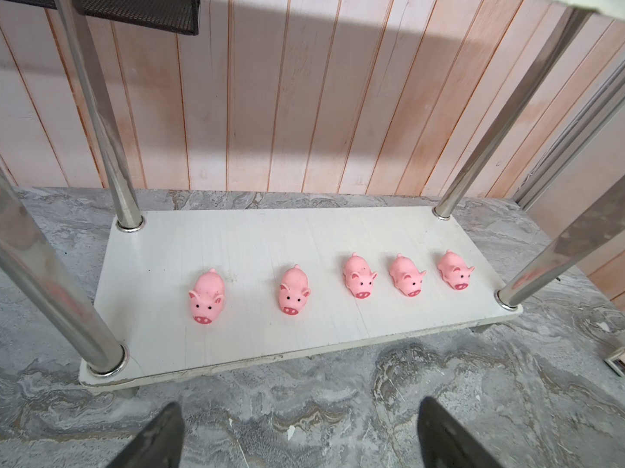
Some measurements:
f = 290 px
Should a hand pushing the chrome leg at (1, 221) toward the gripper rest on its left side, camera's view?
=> Yes
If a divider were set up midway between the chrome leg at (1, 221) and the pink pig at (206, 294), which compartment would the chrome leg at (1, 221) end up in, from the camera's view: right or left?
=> Left
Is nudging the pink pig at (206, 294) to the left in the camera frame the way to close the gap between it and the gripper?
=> No
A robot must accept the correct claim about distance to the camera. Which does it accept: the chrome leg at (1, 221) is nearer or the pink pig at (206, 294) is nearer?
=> The chrome leg is nearer
